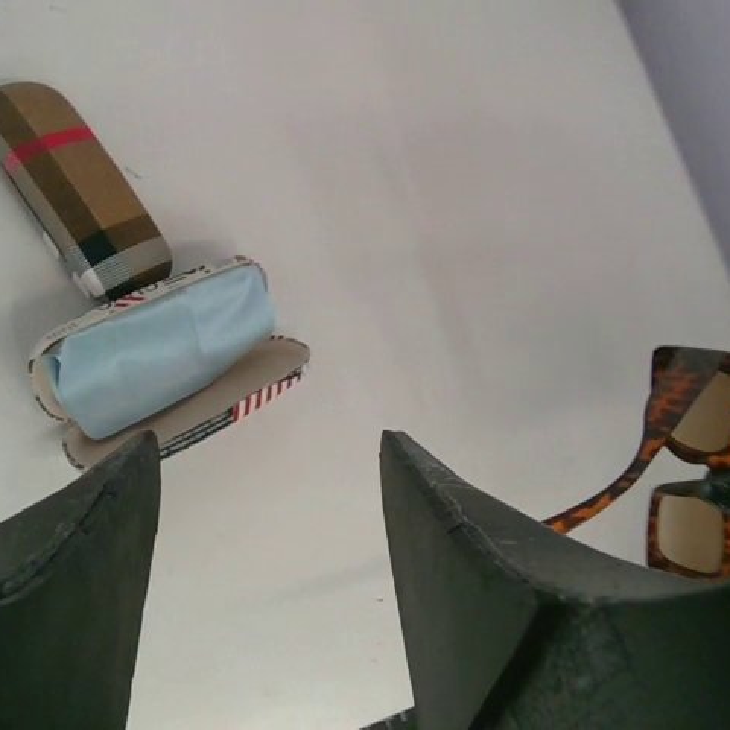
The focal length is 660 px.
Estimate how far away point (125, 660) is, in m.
0.114
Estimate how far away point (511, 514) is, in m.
0.095
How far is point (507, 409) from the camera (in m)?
0.522
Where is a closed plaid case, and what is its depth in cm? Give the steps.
Pixel: (70, 183)
Opposite edges: (5, 86), (138, 287)
Apparent span = √((138 - 5)² + (287 - 86)²) = 241 px
Real span ≈ 15.0 cm
Depth = focal length × real span / apparent span = 660 × 15.0 / 241 = 41.1 cm
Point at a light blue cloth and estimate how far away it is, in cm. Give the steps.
Pixel: (154, 358)
Opposite edges: (59, 401), (267, 297)
Apparent span = √((267 - 59)² + (401 - 297)²) = 233 px
Real span ≈ 14.1 cm
Depth = focal length × real span / apparent span = 660 × 14.1 / 233 = 39.9 cm
